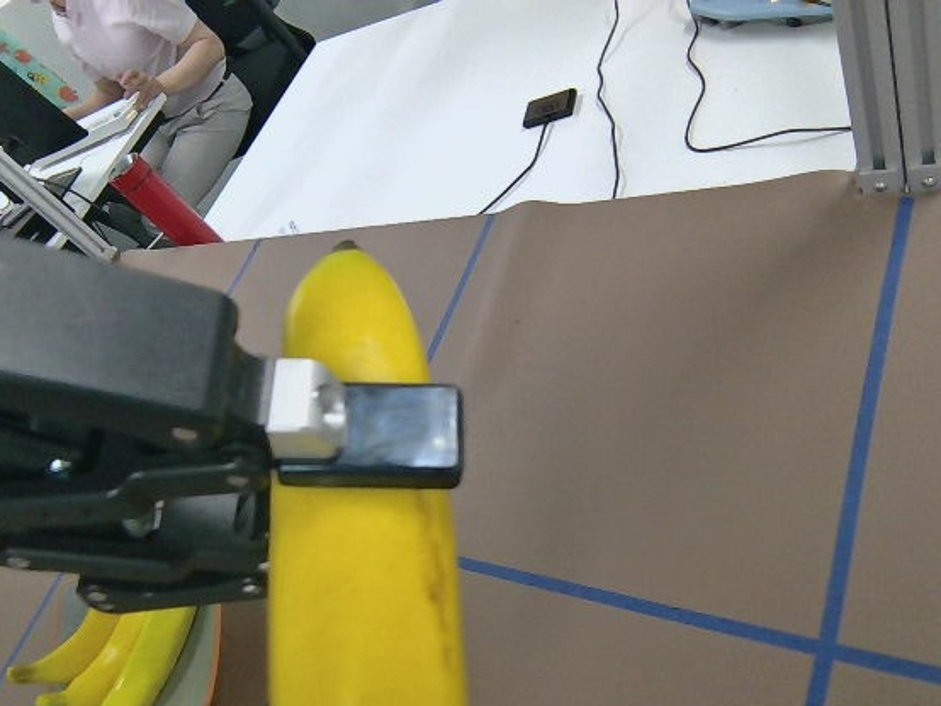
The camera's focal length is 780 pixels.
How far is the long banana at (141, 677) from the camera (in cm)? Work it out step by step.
Real size ≈ 3.9 cm
Opposite edges: (124, 668), (162, 689)
Apparent size = sqrt((162 - 124)^2 + (689 - 668)^2) = 43 px
Distance from the camera = focal length * real size / apparent size = 780 * 3.9 / 43 = 70.7 cm
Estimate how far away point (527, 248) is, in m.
0.818
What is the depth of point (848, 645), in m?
0.469
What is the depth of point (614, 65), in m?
1.095
